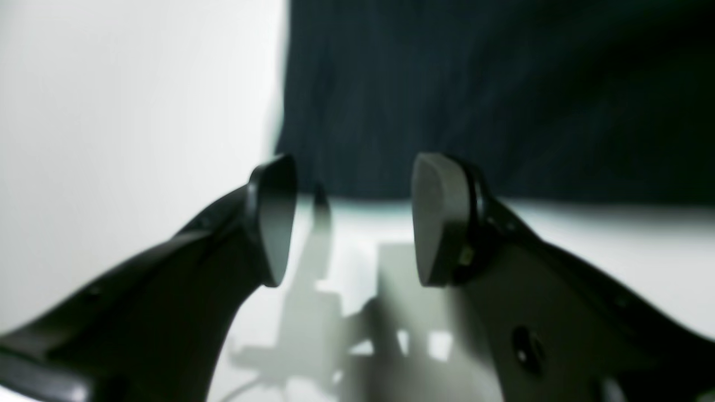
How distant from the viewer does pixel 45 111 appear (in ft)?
0.802

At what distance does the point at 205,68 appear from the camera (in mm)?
201

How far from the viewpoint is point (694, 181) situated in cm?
12.1

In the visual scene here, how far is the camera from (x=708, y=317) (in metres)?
0.116

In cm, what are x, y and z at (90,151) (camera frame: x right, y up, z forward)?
(-20.4, 3.9, 22.4)

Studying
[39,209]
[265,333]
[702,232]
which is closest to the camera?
[702,232]

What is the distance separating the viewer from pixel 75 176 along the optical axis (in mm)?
228

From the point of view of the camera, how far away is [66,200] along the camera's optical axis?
0.229m

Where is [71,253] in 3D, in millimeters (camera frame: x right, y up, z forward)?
(-218, -37, 224)

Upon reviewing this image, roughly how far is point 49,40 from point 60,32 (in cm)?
1.4

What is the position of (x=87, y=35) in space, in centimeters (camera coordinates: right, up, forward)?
(-22.0, 13.5, 23.8)

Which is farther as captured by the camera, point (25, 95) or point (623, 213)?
point (25, 95)

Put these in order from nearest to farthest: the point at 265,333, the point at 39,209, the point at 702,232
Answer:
the point at 702,232, the point at 265,333, the point at 39,209

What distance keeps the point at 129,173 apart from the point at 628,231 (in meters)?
0.289

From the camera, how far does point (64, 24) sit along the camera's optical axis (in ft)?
0.814

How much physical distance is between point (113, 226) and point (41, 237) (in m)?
0.083

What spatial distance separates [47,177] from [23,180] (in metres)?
0.034

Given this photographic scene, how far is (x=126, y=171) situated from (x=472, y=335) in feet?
0.799

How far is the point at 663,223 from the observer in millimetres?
123

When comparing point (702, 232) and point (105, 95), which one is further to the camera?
point (105, 95)

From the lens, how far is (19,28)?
26.7 centimetres

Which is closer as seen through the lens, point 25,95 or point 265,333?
point 265,333

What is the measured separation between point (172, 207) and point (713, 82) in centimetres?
28.6
